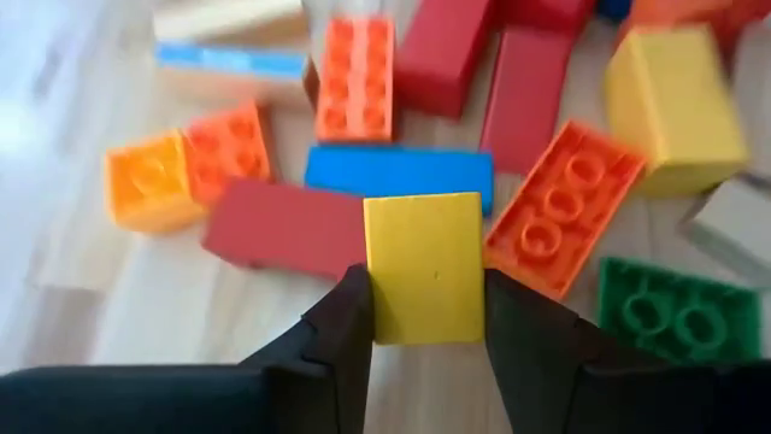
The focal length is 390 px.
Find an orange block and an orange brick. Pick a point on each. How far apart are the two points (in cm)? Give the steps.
Orange block: pixel (549, 227), depth ≈ 13.6 cm
Orange brick: pixel (153, 206), depth ≈ 15.1 cm
Gap in the image plane ≈ 14.8 cm
Depth gap = 15.1 - 13.6 = 1.5 cm
Total distance = sqrt(gap in the image plane^2 + depth gap^2) = sqrt(14.8^2 + 1.5^2) = 14.9 cm
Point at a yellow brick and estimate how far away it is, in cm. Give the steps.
Position in the image: (422, 228)
Edges: (421, 195), (430, 342)
Size in pixels = sqrt((430 - 421)^2 + (342 - 195)^2) = 147 px
Real size ≈ 3.7 cm
Distance = focal length * real size / size in pixels = 390 * 3.7 / 147 = 9.8 cm
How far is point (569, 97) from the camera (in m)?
0.179
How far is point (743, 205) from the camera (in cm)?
14.1
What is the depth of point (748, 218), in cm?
13.9
